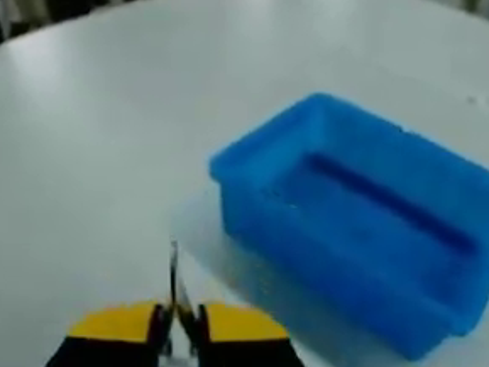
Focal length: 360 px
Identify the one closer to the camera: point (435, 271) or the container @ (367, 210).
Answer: It looks like point (435, 271) is nearer.
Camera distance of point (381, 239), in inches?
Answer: It's 9.2 inches away.
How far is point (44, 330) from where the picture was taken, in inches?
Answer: Somewhere near 6.8 inches.
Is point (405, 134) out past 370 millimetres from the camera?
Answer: nope
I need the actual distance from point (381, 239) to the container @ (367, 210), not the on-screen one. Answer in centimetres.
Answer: Straight line: 2.6 centimetres.
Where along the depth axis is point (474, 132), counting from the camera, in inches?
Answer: 13.2 inches, roughly.
